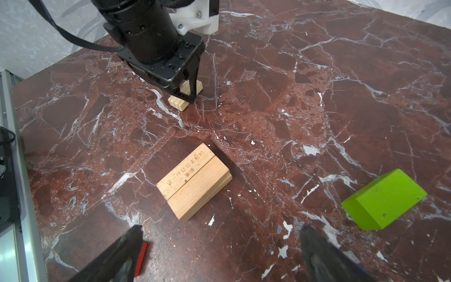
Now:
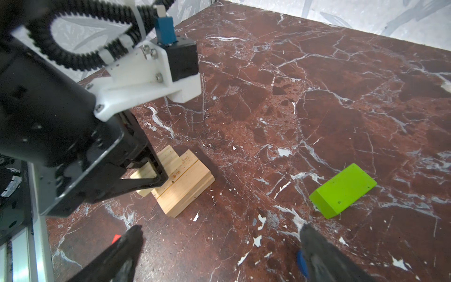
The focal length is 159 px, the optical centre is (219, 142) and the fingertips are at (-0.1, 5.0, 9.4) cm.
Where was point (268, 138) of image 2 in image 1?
[291, 132]
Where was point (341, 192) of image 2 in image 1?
[386, 203]
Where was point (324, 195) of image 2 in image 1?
[365, 206]
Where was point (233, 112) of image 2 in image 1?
[251, 101]
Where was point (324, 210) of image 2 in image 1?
[366, 223]
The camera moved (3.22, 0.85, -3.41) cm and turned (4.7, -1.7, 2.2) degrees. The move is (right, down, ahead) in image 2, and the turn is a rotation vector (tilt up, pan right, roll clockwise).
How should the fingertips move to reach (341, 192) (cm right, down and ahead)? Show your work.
Match in image 1: (386, 203)
Lens distortion: small
With the camera's turn undone = (386, 203) rotated by (-4.7, 1.7, -2.2) degrees = (405, 214)
Disparity in x = 405 - 341 = 64 px
Pixels from centre = 405 - 219 = 186 px
Depth = (focal length × move right - pixels from centre × move ahead) / disparity = (159 × 3.22 - 186 × (-3.41)) / 64 = (511.98 - (-634.26)) / 64 = 1146.24 / 64 = 17.9 cm
Right of the camera ≈ 13.8 cm
Down from the camera ≈ 5.3 cm
From the fingertips = (right, down, depth) - fingertips = (13.8, 5.3, 17.9) - (-0.1, 5.0, 9.4) = (13.9, 0.3, 8.5) cm
Between the fingers? no
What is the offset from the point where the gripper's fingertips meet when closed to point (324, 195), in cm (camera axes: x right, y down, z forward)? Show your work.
Match in image 1: (365, 206)
Lens distortion: small
With the camera's turn undone = (365, 206) rotated by (-4.7, 1.7, -2.2) degrees = (382, 218)
Disparity in x = 382 - 324 = 58 px
Pixels from centre = 382 - 219 = 163 px
Depth = (focal length × move right - pixels from centre × move ahead) / disparity = (159 × 3.22 - 163 × (-3.41)) / 58 = (511.98 - (-555.83)) / 58 = 1067.81 / 58 = 18.4 cm
Right of the camera ≈ 12.1 cm
Down from the camera ≈ 5.8 cm
From the fingertips = (right, down, depth) - fingertips = (12.1, 5.8, 18.4) - (-0.1, 5.0, 9.4) = (12.2, 0.8, 9.0) cm
Between the fingers? no
